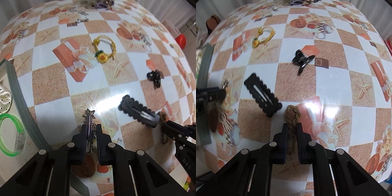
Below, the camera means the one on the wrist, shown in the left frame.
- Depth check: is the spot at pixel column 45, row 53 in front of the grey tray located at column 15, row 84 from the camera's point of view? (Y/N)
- N
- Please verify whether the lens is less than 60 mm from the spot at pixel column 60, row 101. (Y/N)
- N
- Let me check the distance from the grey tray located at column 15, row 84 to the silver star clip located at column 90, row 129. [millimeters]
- 146 mm
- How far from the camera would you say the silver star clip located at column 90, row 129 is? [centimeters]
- 11.8 cm
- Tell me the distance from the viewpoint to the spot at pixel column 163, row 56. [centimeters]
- 20.3 cm
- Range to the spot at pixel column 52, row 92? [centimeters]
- 13.7 cm
